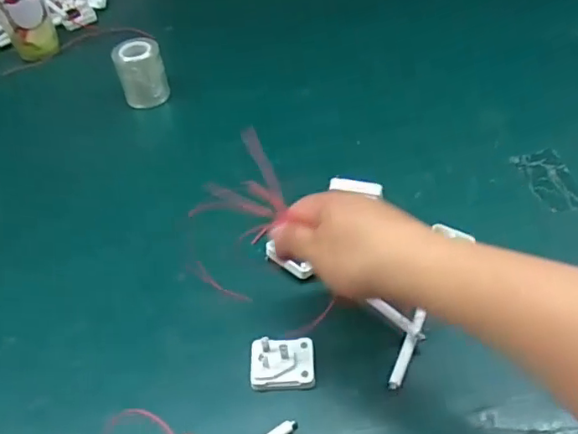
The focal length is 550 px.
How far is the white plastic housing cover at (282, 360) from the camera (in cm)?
42.0
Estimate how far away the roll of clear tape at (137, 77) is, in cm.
66.4
